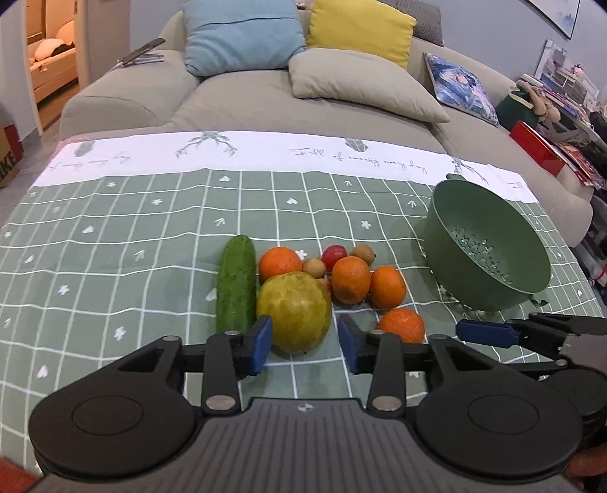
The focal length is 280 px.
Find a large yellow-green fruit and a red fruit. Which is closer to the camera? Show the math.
Large yellow-green fruit: at (298, 305), depth ≈ 21.5 cm
Red fruit: at (334, 252), depth ≈ 30.1 cm
Comparison: 21.5 < 30.1
Closer: large yellow-green fruit
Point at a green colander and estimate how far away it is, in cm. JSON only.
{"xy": [485, 254], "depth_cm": 37.5}
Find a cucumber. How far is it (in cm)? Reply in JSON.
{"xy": [237, 290], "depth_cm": 24.1}
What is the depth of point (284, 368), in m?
0.234
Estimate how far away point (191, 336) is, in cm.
23.4
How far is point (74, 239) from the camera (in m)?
0.280
